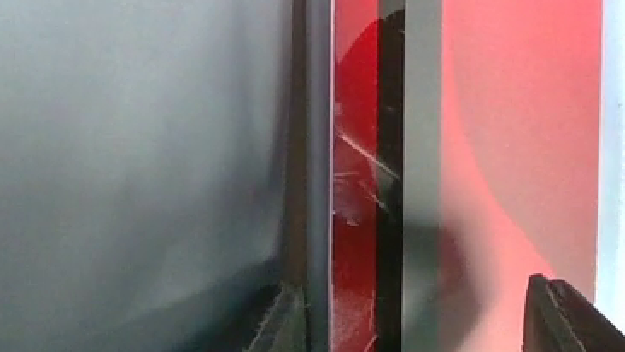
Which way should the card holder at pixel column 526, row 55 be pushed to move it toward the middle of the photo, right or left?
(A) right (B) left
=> B
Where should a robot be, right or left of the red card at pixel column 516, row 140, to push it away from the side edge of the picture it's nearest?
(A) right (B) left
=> A
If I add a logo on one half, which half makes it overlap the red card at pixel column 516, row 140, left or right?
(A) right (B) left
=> A
